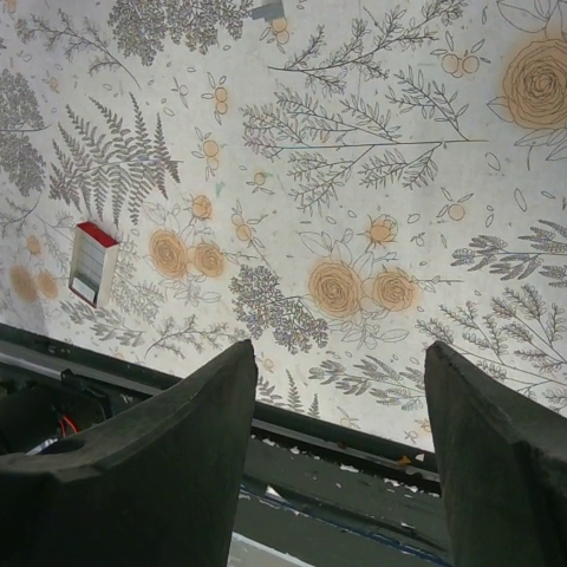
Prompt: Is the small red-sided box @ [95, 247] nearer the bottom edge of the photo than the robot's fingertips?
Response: No.

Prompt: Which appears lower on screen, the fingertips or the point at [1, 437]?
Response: In the picture, the point at [1, 437] appears lower than the fingertips.

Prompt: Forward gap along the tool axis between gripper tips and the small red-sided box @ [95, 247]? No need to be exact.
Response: Approximately 22cm.

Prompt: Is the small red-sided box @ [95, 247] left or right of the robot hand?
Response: My answer: left.

